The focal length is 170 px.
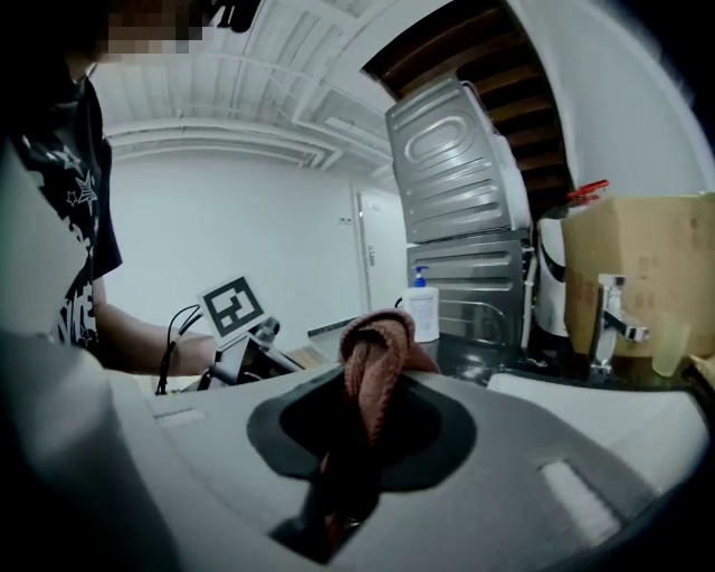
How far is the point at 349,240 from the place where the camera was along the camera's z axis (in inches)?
93.72

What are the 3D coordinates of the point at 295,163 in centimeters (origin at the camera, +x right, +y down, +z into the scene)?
(-85.9, -154.9, 188.0)

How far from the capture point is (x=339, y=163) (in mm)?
2209

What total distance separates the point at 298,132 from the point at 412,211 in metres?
1.78

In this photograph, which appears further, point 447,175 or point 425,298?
point 447,175

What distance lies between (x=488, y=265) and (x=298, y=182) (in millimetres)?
2237

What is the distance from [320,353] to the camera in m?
1.71

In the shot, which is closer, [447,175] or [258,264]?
[447,175]

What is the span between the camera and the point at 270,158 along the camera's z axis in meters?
1.69

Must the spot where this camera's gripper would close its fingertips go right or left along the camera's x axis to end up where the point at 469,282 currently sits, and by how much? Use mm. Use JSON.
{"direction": "right", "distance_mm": 437}

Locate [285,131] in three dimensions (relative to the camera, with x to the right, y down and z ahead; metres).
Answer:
(-0.807, -1.610, 1.365)

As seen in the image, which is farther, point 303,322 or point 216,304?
point 303,322

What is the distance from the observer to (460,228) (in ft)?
1.96

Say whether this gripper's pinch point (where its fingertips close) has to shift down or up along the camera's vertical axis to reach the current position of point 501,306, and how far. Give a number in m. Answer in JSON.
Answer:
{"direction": "down", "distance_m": 0.041}

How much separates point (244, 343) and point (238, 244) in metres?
1.90

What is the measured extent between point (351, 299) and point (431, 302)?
2029mm

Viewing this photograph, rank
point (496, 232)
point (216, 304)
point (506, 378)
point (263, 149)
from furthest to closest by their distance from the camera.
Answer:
point (263, 149)
point (496, 232)
point (506, 378)
point (216, 304)

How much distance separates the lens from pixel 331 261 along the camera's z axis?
2212 millimetres

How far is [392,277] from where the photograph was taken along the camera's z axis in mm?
2858

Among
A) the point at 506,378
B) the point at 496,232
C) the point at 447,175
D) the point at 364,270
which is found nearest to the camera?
the point at 506,378

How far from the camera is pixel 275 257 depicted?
1786 millimetres

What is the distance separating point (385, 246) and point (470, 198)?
7.299 ft

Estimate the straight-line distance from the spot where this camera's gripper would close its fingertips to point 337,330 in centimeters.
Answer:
223.1

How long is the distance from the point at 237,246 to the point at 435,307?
1.93 metres

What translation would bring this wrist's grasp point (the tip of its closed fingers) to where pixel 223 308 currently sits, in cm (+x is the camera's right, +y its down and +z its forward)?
(-13.1, -2.5, 3.6)

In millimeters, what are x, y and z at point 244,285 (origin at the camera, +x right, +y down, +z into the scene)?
(-126, 5, 162)

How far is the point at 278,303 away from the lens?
1.80 metres
